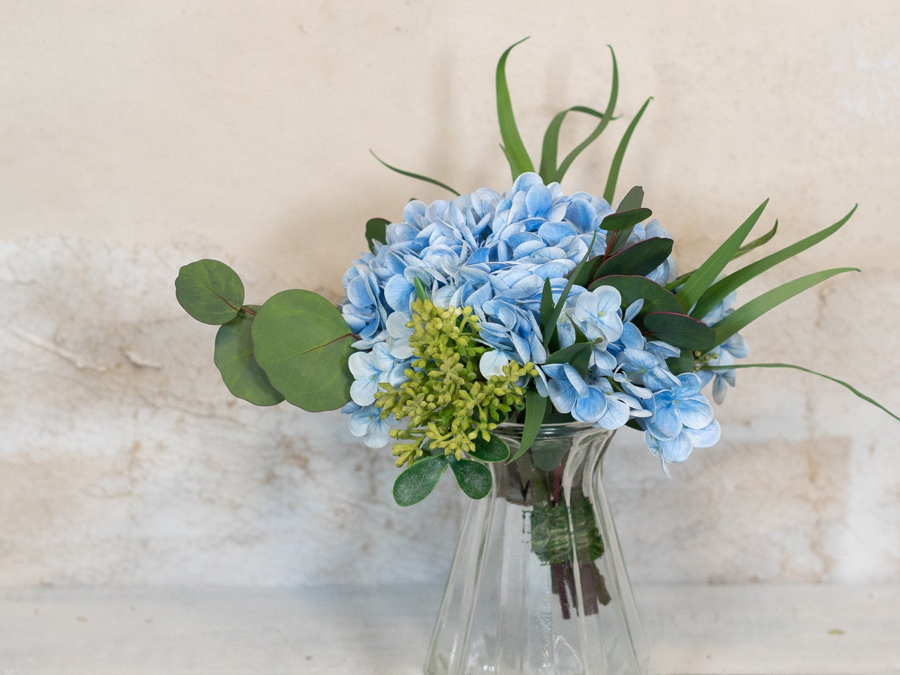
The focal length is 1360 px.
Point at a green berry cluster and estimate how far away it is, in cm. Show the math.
Pixel: (447, 388)
Endpoints: (436, 452), (460, 309)
Apparent span = √((460 - 436)² + (452 - 309)²) = 145 px
True span ≈ 6.3 cm
Depth = focal length × true span / apparent span = 1360 × 6.3 / 145 = 59.1 cm
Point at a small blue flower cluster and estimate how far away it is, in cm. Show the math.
Pixel: (507, 313)
Endpoints: (363, 256), (734, 383)
Apparent span = √((734 - 363)² + (383 - 256)²) = 392 px
True span ≈ 17.7 cm
Depth = focal length × true span / apparent span = 1360 × 17.7 / 392 = 61.4 cm
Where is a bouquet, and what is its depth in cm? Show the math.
Pixel: (511, 321)
Endpoints: (218, 353), (852, 268)
Apparent span = √((852 - 218)² + (353 - 268)²) = 640 px
True span ≈ 28.9 cm
Depth = focal length × true span / apparent span = 1360 × 28.9 / 640 = 61.4 cm
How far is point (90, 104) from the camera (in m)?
0.806
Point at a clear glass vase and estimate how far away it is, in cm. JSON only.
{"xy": [540, 608], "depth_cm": 66.8}
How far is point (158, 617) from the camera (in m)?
0.823
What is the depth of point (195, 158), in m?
0.812
